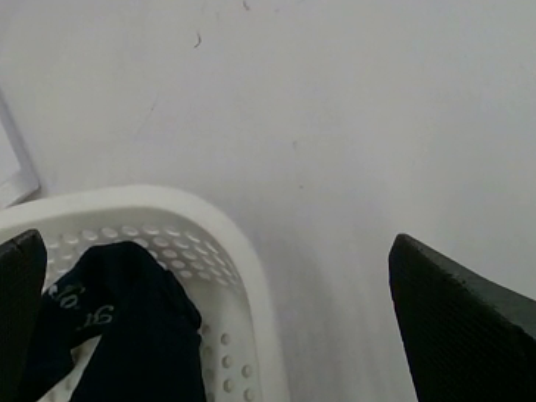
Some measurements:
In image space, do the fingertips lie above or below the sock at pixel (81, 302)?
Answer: above
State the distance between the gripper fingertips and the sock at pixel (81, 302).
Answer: 163mm
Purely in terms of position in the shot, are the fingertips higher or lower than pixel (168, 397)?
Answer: higher
